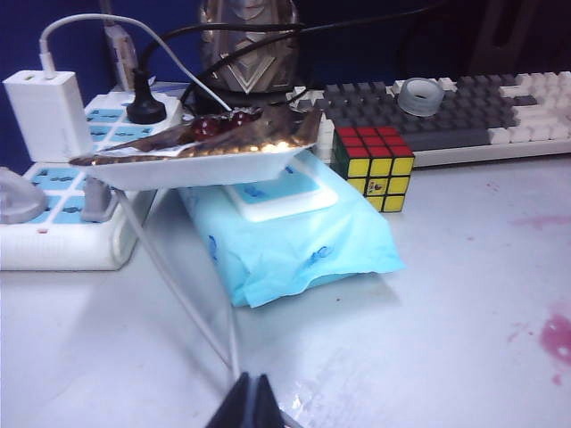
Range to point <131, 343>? Relative to the camera, point <131, 343> sits at a depth of 24.2 cm.
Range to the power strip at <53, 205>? Relative to the camera, the power strip at <53, 205> sits at a depth of 29.9 cm.
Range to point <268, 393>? Relative to the camera, point <268, 393> sits at a depth of 8.6 cm.
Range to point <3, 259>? Relative to the camera, point <3, 259> sits at a depth of 27.6 cm.
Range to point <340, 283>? Relative to the camera, point <340, 283> sits at a depth of 28.5 cm.
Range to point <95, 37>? Relative to the camera, point <95, 37> sits at a depth of 51.1 cm.
